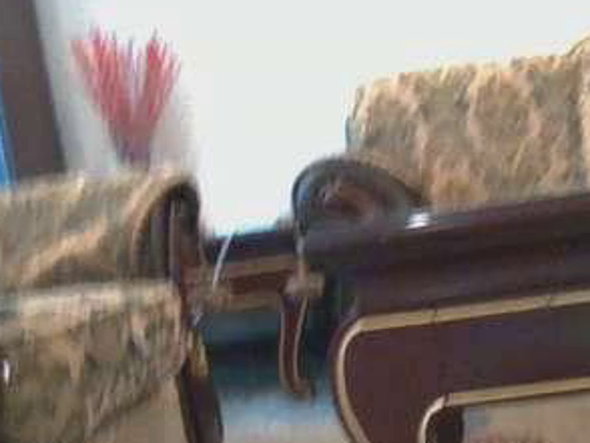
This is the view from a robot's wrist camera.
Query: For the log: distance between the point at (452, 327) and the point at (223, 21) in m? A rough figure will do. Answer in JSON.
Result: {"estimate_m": 2.47}
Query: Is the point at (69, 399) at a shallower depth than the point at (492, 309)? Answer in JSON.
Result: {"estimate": false}
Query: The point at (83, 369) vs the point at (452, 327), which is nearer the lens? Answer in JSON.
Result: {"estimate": "point at (452, 327)"}
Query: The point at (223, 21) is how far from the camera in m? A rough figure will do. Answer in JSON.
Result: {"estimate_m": 3.09}
